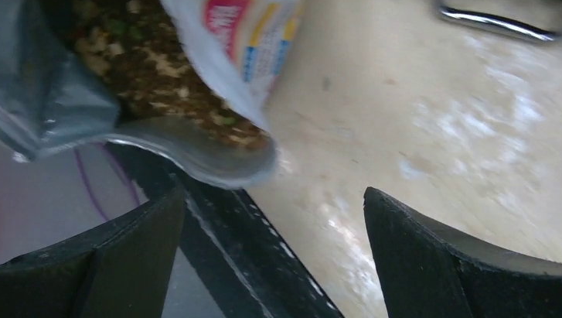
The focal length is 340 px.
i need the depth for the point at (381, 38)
Judging by eye, the point at (381, 38) is 0.310m from the camera.
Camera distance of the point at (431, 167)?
The point at (431, 167) is at a depth of 0.298m.
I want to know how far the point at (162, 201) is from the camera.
The depth of the point at (162, 201) is 0.122m.
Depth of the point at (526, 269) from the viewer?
The range from the camera to the point at (526, 269) is 0.071m.
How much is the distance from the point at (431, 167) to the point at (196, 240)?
Measured point to point, the point at (431, 167) and the point at (196, 240) are 0.261m apart.
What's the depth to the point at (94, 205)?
Relative to the camera, the point at (94, 205) sits at a depth of 0.446m.
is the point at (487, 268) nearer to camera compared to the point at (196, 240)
Yes
